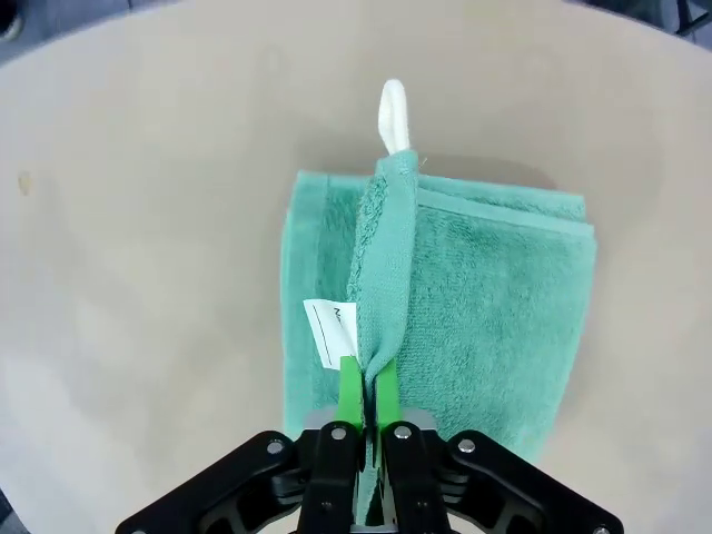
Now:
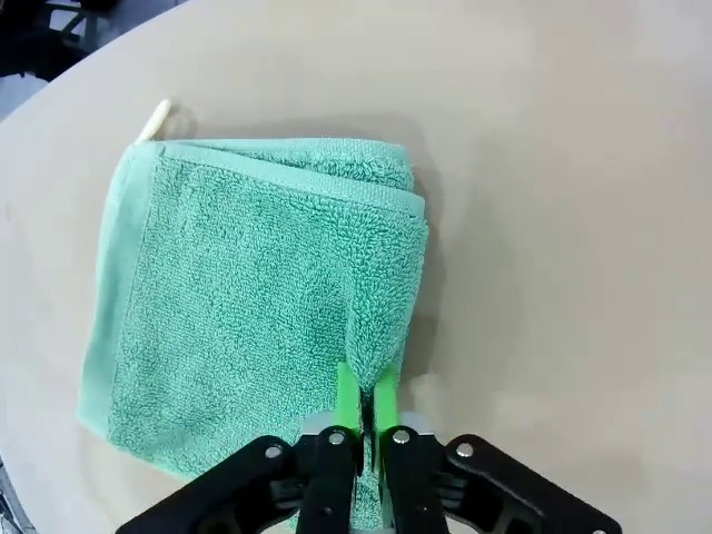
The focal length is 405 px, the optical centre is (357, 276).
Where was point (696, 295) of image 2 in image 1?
[695, 277]
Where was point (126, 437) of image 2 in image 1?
hidden
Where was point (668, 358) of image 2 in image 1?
[679, 312]
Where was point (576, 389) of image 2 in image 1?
[636, 331]
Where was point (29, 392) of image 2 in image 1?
[54, 400]
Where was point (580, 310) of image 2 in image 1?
[643, 285]
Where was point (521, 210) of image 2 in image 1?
[623, 227]
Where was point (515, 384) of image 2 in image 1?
[607, 330]
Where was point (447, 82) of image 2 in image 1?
[595, 139]
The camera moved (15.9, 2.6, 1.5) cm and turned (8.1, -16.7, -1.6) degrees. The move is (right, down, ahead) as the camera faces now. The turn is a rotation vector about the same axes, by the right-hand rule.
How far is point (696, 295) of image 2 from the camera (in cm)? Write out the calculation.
Match in image 1: (695, 277)
Lens distortion: too large to triangulate
Estimated depth ~ 12.1 cm
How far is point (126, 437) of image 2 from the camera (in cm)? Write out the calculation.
Match in image 1: hidden, so can't triangulate
Estimated depth ~ 17.2 cm
